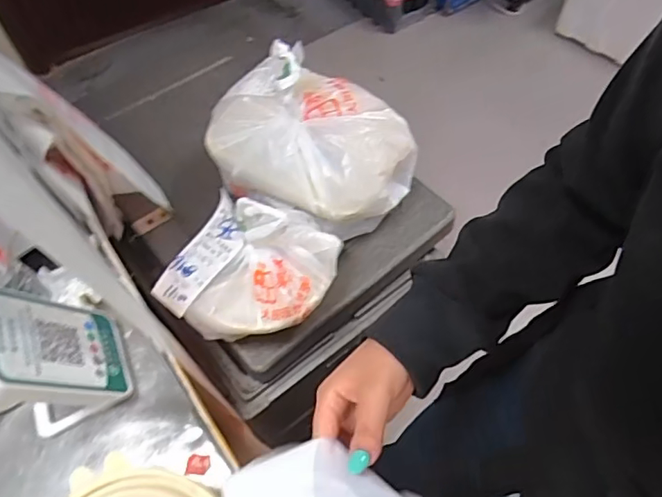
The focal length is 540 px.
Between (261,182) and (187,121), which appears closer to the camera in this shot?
(261,182)

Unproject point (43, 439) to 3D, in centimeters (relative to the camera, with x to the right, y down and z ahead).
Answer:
(-28.0, 18.6, 54.3)

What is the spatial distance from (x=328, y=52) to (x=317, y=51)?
3.9 centimetres

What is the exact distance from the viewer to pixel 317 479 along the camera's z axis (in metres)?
0.36

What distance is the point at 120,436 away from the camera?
54.1 cm

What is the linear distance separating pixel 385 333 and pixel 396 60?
1616mm

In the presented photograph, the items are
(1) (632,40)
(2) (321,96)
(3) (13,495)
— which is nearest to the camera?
(3) (13,495)

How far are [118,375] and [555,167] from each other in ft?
1.47

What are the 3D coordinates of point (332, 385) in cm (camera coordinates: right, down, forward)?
(0.1, 10.0, 39.8)

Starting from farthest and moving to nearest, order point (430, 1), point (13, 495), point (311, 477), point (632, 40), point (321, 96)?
point (430, 1)
point (632, 40)
point (321, 96)
point (13, 495)
point (311, 477)

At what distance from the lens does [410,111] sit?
75.01 inches

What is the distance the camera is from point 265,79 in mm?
731

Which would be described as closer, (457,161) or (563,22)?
(563,22)

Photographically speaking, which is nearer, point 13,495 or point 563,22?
point 13,495

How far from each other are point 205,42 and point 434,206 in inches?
52.21

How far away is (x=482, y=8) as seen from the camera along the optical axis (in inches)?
72.93

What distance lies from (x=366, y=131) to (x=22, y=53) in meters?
1.99

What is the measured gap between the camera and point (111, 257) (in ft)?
2.16

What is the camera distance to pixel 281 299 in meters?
0.65

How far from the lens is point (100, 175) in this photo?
74.6cm

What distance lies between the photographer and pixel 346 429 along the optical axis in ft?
1.33

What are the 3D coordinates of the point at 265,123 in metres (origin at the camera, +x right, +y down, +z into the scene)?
(-0.084, -0.162, 0.714)

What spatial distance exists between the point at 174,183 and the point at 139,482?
464mm
